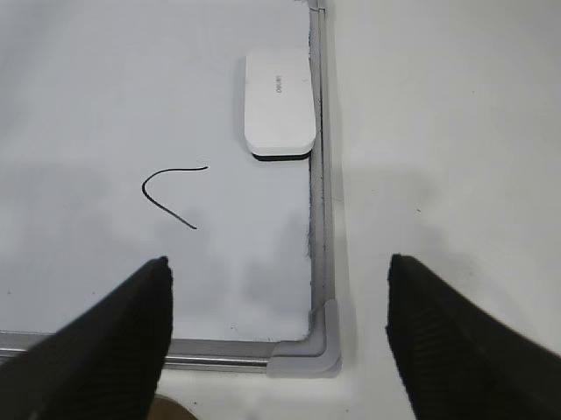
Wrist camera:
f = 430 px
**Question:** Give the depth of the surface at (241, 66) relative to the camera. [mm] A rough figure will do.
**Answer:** 447 mm

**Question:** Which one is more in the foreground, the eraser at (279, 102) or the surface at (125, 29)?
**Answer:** the eraser at (279, 102)

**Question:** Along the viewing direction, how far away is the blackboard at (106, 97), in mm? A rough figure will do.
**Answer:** 422 mm

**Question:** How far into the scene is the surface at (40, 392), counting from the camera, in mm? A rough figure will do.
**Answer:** 63 mm

